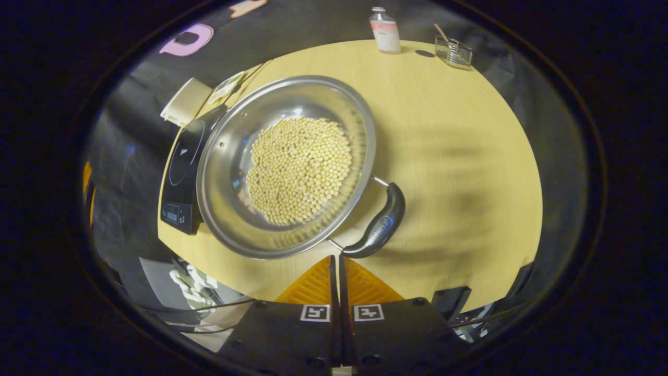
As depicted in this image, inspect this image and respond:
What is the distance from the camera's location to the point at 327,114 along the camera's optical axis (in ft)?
0.74

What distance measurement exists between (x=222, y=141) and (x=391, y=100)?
11.69 inches

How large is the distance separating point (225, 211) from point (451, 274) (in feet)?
1.10

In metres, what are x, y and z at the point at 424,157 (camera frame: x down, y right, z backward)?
(-0.050, 0.115, -0.189)

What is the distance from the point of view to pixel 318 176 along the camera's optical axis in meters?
0.22

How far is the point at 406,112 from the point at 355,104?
0.10 meters

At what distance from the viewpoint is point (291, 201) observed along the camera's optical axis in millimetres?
221

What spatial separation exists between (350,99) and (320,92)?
0.199 feet

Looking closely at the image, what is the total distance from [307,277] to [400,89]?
0.33 m

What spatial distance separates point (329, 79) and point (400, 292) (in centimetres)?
32.4

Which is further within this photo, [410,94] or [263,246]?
[410,94]

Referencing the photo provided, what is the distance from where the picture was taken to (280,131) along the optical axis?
250 millimetres

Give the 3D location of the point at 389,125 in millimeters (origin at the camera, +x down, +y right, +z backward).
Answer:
(-109, 77, -212)

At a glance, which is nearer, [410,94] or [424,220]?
[424,220]

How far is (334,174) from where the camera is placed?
210 mm

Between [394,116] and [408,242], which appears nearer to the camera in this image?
[408,242]

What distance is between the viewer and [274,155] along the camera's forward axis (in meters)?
0.24

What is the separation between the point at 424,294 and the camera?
14.9cm

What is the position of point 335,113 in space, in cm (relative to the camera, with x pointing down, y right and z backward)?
(-12.7, 0.1, -21.5)

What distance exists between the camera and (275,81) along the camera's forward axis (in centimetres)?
20.0

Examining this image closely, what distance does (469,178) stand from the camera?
16.5 centimetres
